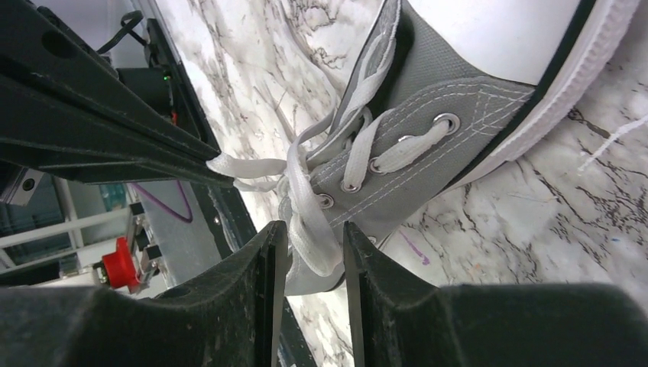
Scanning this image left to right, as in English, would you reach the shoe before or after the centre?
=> After
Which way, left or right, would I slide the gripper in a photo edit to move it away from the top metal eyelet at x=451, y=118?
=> Left
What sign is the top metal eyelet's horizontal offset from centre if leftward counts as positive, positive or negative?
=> Negative
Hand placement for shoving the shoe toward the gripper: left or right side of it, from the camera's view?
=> Right
